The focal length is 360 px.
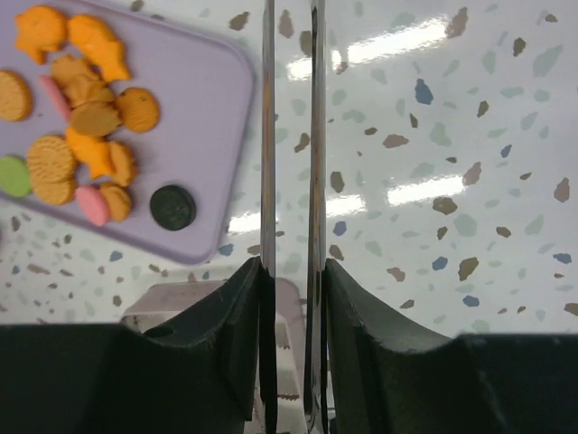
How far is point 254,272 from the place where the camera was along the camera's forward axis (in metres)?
0.121

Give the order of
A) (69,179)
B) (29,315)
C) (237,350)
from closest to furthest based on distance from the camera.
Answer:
(237,350) → (69,179) → (29,315)

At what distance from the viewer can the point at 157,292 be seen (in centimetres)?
38.3

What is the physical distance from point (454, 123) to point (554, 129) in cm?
7.8

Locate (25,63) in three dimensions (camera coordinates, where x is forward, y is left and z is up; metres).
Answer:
(0.337, 0.259, 0.152)

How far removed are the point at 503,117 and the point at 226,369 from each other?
1.002 feet

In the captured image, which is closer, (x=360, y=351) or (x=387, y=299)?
(x=360, y=351)

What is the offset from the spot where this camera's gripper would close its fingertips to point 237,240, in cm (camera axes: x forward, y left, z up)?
(21.7, 5.8, -0.1)

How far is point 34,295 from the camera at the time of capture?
1.457 ft

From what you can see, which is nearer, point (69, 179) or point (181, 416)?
point (181, 416)

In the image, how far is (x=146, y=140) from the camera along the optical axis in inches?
13.48

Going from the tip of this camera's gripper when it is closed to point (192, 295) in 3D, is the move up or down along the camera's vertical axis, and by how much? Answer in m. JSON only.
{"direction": "down", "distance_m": 0.057}

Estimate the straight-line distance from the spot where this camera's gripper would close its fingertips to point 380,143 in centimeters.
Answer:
19.7

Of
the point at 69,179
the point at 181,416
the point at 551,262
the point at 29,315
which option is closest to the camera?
the point at 181,416

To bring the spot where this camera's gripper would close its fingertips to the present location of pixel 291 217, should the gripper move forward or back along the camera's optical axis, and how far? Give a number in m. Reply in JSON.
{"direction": "forward", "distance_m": 0.198}

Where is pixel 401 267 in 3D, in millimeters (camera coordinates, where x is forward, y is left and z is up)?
(345, -102, -43)

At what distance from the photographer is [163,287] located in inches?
15.41

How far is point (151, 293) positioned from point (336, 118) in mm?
265

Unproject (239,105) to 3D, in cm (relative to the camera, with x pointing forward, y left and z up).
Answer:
(31.5, 5.0, 10.4)

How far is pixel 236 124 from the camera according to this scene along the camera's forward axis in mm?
322

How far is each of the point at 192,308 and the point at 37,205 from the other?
0.404 meters

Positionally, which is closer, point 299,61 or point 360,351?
point 360,351

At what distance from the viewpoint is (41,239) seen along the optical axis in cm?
41.1

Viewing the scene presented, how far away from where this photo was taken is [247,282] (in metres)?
0.110

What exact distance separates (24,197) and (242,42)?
302 mm

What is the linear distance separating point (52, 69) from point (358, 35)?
0.882 feet

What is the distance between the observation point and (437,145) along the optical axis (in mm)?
301
